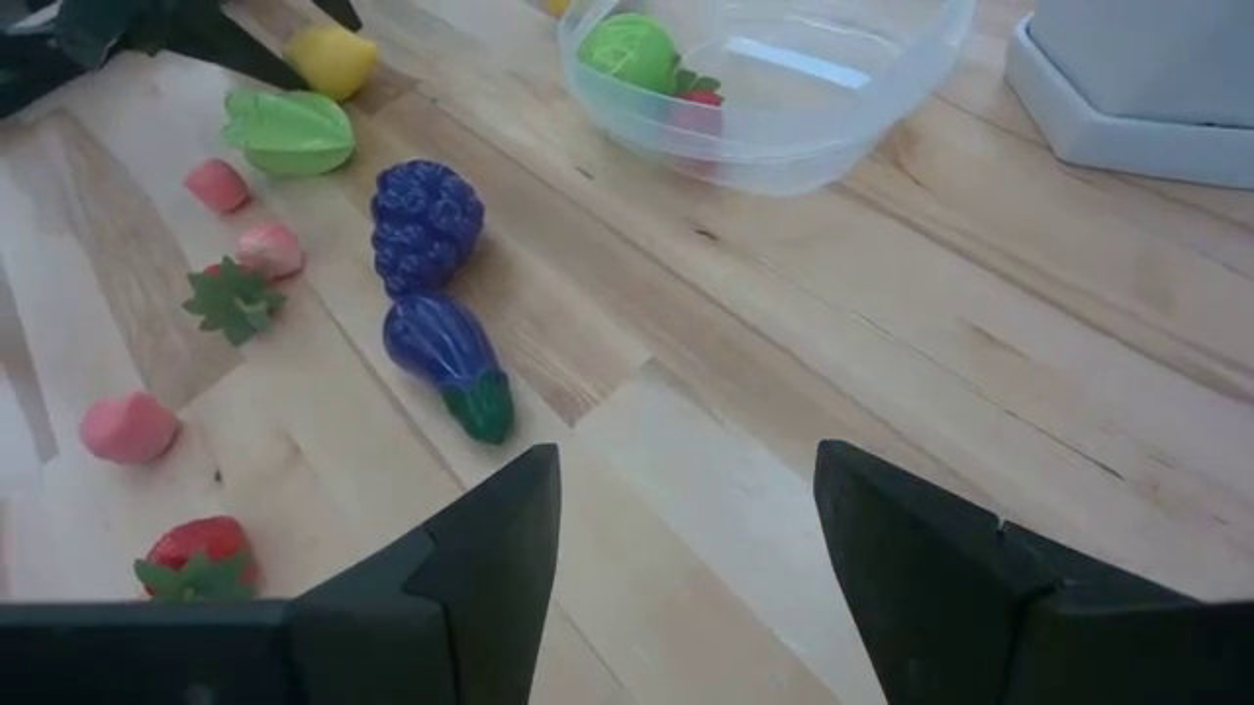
Q1. Scanning the image column by column from right to left, which do you reach first, the strawberry at column 198, row 566 or the purple eggplant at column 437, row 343?
A1. The purple eggplant.

Q2. If this photo were turned upside down, would the purple eggplant show up to the right or left of the strawberry at column 198, row 566?
A2. Left.

